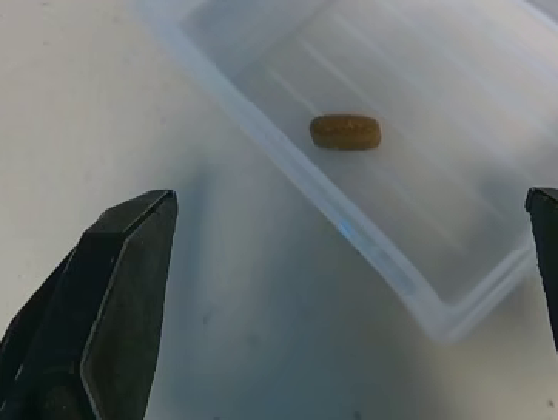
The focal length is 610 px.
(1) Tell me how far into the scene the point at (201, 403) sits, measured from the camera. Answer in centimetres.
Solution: Roughly 14.8 cm.
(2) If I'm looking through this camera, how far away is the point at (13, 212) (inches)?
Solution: Roughly 7.0 in from the viewpoint.
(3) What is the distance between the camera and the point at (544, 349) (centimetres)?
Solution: 13.5 cm.
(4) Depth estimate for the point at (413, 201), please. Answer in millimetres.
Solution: Close to 158 mm.
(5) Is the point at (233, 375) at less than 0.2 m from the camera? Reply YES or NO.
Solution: YES
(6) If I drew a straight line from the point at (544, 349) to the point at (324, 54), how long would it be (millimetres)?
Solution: 102 mm
